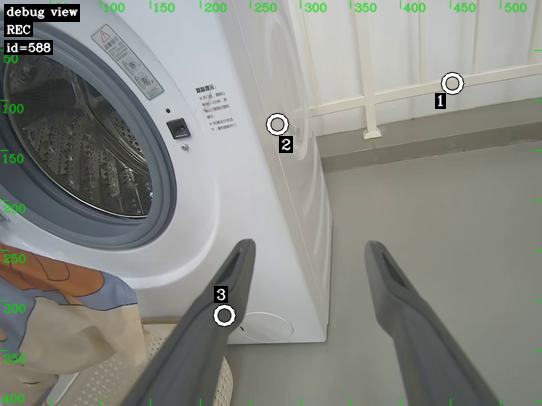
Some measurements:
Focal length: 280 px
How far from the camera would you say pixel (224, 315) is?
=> ~7.7 centimetres
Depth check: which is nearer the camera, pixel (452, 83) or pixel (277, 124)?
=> pixel (277, 124)
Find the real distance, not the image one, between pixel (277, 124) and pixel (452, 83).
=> ~91.5 centimetres
